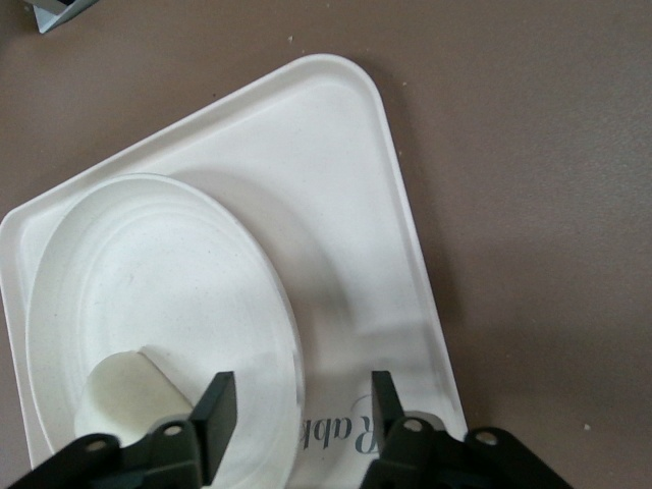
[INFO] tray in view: yes
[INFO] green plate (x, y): not in frame
